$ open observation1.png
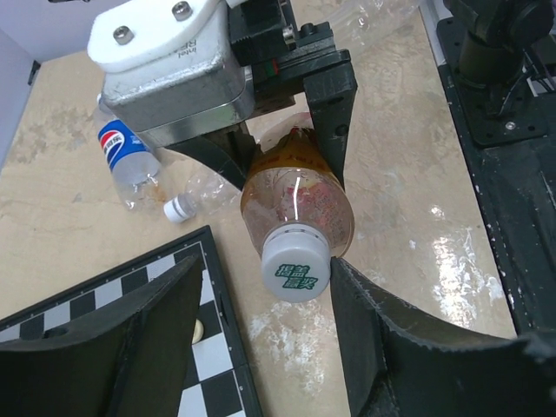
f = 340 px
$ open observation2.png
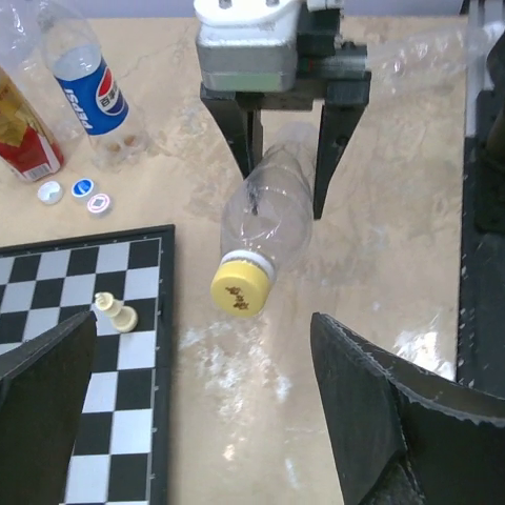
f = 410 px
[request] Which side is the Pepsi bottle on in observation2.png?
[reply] left
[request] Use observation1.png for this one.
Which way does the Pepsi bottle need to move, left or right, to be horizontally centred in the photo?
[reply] right
